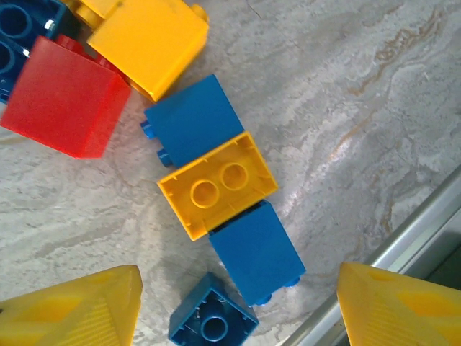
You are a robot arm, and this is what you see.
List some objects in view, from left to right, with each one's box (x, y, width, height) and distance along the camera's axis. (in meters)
blue toy brick: [0, 0, 81, 103]; 0.120 m
red toy brick: [0, 37, 130, 122]; 0.110 m
yellow toy brick: [77, 0, 132, 102]; 0.114 m
blue toy brick: [141, 75, 102, 93]; 0.134 m
yellow toy brick: [158, 132, 120, 109]; 0.133 m
blue toy brick: [169, 272, 90, 74]; 0.137 m
blue toy brick: [210, 200, 95, 106]; 0.127 m

